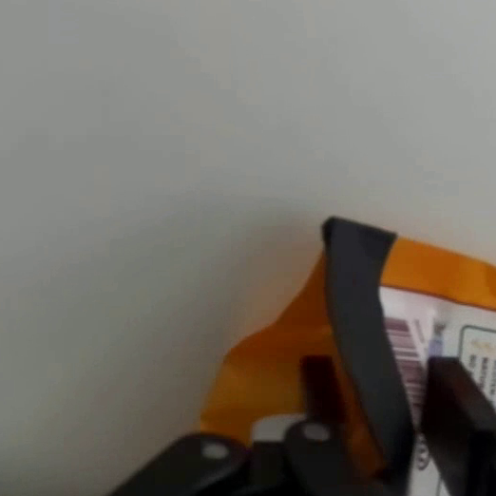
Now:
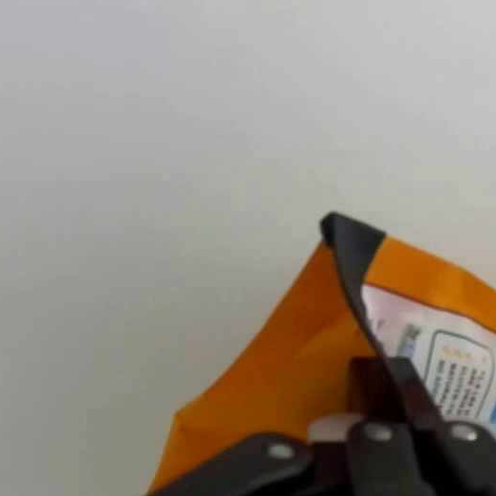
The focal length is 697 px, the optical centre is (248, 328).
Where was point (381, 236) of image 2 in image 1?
moved
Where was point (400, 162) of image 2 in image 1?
out of view
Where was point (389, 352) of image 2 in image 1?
moved
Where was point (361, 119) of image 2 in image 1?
out of view
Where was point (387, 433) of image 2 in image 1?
on the gripper
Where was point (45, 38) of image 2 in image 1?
out of view
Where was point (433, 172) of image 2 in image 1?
out of view
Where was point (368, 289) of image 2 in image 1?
moved
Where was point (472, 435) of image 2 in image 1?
on the gripper
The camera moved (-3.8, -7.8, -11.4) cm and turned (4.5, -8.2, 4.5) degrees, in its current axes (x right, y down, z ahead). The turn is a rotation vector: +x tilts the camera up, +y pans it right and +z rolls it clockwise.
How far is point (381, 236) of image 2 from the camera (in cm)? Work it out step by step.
Same point in image 1: it moved, so can't triangulate
Estimated depth ≈ 17.9 cm
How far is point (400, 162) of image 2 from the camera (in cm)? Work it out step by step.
Same point in image 1: out of view, so can't triangulate
Estimated depth ≈ 22.1 cm
